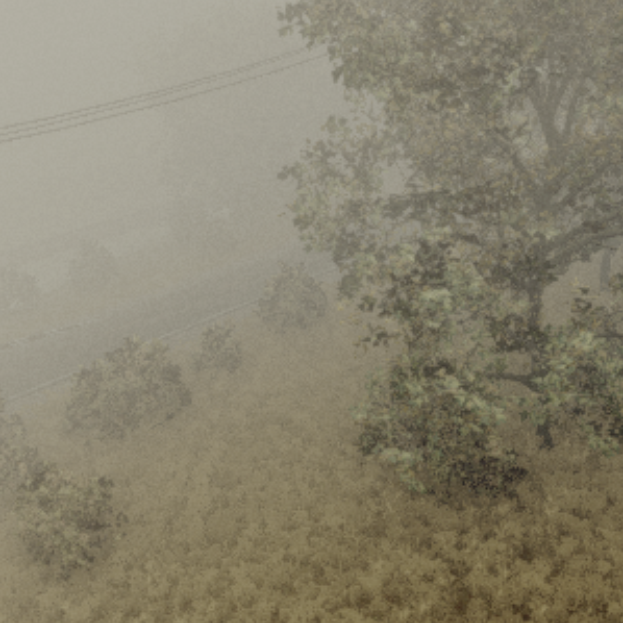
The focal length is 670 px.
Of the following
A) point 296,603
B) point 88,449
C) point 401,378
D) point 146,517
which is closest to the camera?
point 296,603

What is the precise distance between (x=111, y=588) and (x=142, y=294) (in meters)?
28.6

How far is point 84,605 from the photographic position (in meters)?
14.5

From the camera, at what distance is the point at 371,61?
13.5 metres

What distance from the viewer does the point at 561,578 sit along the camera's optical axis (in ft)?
44.5

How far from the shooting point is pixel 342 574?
597 inches

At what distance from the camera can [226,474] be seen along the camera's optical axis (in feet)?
63.2

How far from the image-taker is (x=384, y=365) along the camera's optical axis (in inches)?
1010

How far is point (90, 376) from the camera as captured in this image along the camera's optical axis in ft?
75.7

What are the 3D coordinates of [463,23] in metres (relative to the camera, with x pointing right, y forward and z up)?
(2.21, 11.17, 4.20)

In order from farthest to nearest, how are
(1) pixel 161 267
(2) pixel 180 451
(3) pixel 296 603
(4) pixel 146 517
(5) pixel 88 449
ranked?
(1) pixel 161 267, (5) pixel 88 449, (2) pixel 180 451, (4) pixel 146 517, (3) pixel 296 603

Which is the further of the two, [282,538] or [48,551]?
[48,551]

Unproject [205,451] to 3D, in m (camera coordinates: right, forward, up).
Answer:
(-3.57, 21.43, -4.69)

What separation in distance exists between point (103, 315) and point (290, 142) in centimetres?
2087

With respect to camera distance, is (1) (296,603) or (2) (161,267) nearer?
(1) (296,603)

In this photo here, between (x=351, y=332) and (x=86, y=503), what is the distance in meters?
15.2

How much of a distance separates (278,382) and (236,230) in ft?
102

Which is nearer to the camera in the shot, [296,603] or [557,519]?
[296,603]

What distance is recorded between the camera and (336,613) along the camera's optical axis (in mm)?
13455
